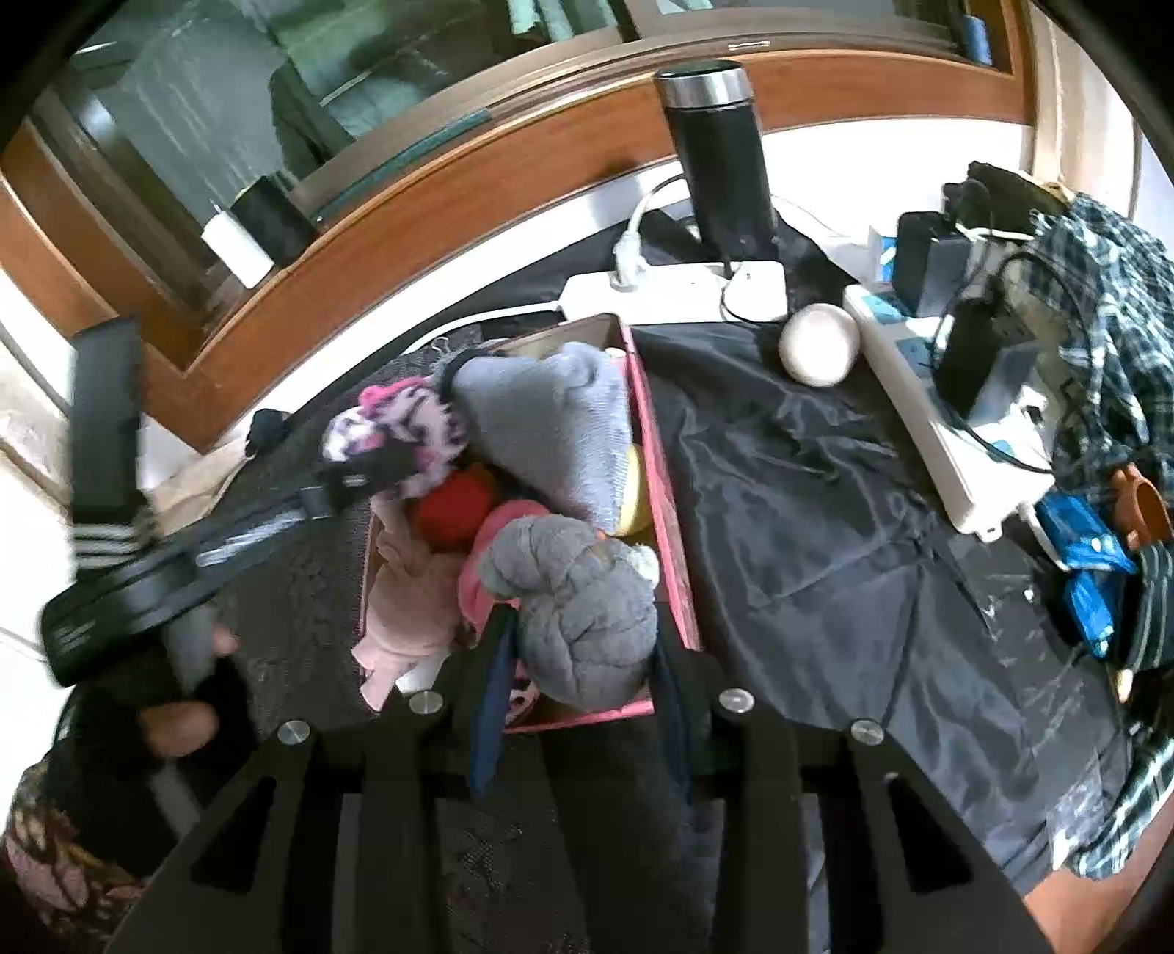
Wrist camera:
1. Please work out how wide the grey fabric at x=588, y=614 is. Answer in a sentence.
My estimate is 3.3 cm.
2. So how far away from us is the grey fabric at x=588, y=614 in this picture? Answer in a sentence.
The depth is 10.0 cm.
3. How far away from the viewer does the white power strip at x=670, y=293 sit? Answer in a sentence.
The white power strip at x=670, y=293 sits about 31.5 cm away.
